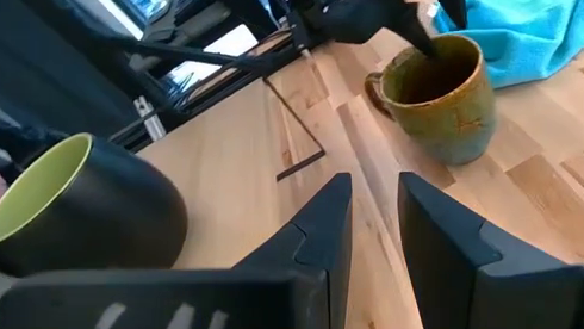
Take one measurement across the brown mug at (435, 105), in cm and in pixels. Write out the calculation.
Physical size ≈ 8.9 cm
Edge pixels: (396, 121), (489, 84)
Size in pixels = √((489 - 396)² + (121 - 84)²) = 100 px
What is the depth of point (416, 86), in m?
0.41
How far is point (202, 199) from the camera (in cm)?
34.1
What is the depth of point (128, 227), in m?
0.26
